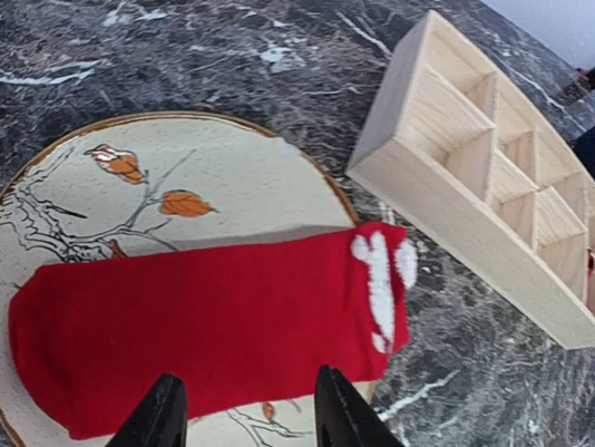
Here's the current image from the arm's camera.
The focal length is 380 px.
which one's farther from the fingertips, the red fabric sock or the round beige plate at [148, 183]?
The round beige plate
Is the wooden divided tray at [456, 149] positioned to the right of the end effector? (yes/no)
Yes
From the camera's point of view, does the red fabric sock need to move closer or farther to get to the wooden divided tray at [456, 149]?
Farther
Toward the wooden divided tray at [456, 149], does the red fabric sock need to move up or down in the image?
Up
